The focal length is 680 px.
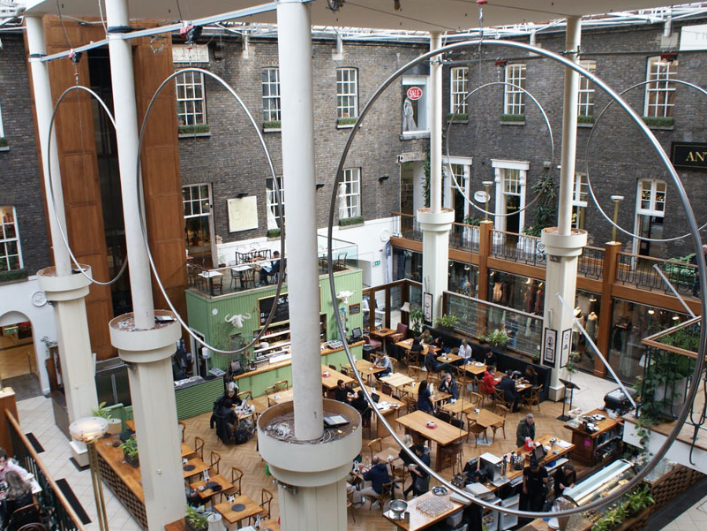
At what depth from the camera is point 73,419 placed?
41.1 ft

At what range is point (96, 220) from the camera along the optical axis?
586 inches

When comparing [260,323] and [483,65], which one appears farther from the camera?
[483,65]

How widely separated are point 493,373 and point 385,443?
3212mm

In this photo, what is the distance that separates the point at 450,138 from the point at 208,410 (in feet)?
40.1

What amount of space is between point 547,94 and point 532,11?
24.4ft

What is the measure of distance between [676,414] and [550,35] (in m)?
14.1

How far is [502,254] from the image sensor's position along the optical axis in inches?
721

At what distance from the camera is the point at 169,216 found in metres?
16.0

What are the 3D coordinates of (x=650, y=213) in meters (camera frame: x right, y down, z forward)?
(7.42, -1.30, 17.32)

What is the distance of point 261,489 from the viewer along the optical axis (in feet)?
37.3

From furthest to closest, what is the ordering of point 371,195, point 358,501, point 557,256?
point 371,195 → point 557,256 → point 358,501

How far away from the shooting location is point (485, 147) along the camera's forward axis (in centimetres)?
2116

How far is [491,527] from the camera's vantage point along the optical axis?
33.6 feet

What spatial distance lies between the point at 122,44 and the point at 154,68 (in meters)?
8.21

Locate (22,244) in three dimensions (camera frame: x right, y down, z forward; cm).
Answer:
(-750, -48, 1530)

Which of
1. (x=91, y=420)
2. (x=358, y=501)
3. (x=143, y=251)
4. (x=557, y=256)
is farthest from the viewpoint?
(x=557, y=256)

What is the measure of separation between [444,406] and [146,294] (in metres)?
7.40

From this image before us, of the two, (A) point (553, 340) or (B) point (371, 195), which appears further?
(B) point (371, 195)

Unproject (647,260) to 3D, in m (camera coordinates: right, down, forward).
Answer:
(6.80, -0.12, 16.02)

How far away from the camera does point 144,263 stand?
26.8 feet

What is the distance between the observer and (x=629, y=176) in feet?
57.6

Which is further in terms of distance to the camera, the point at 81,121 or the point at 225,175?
the point at 225,175
